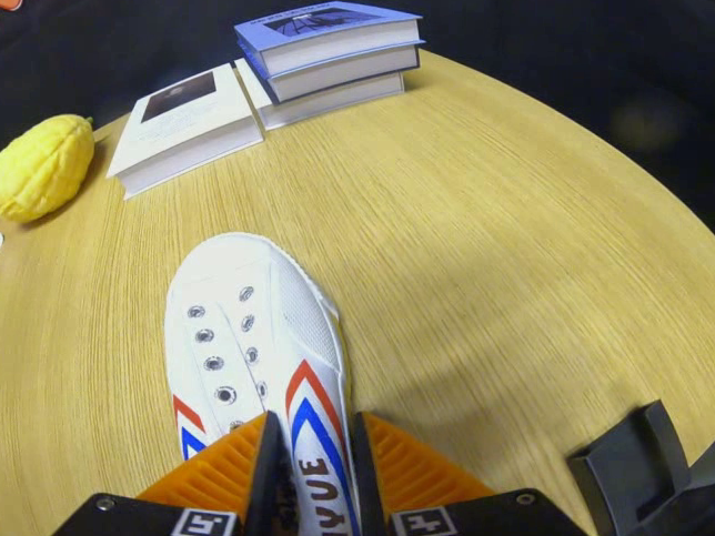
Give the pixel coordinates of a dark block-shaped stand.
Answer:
(628,466)

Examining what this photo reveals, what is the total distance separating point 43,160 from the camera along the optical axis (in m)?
0.279

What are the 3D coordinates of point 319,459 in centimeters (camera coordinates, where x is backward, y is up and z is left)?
(-11.1, -7.7, 1.2)

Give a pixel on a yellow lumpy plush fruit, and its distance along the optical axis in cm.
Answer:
(41, 168), 27.9 cm

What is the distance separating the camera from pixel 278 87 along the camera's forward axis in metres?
0.294

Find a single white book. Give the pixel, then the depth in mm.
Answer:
(183,128), 316 mm

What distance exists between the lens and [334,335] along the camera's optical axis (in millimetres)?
159

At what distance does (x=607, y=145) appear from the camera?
25.1cm

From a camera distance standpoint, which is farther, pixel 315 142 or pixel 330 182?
pixel 315 142

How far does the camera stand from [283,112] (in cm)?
32.8

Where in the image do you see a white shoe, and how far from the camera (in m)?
(251, 344), 0.151 m

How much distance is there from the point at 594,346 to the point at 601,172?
167 millimetres

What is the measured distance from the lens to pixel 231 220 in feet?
0.848

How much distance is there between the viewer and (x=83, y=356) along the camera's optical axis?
19.9cm

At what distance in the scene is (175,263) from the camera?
239 mm

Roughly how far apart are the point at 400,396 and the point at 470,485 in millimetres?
77

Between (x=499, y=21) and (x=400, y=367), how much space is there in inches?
34.76

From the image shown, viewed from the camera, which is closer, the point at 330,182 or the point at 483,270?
the point at 483,270

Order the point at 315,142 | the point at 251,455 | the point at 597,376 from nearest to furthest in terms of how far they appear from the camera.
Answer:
the point at 251,455, the point at 597,376, the point at 315,142

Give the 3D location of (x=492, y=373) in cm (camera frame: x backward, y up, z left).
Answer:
(-16.0, -5.7, -6.6)

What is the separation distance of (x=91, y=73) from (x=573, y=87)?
3.819ft
